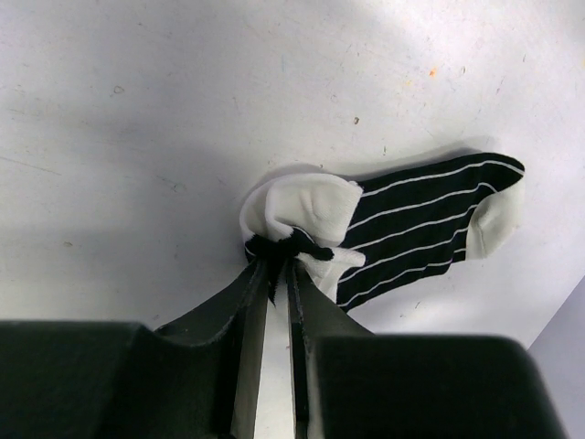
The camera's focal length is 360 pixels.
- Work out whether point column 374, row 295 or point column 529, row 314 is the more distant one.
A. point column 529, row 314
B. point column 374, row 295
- A.
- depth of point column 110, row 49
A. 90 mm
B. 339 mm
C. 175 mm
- A.
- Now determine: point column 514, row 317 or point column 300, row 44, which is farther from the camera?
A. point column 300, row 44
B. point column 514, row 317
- B.
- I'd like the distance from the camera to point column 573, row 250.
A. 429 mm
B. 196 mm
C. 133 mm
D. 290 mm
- A.
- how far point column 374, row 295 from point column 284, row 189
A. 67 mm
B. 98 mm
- B.
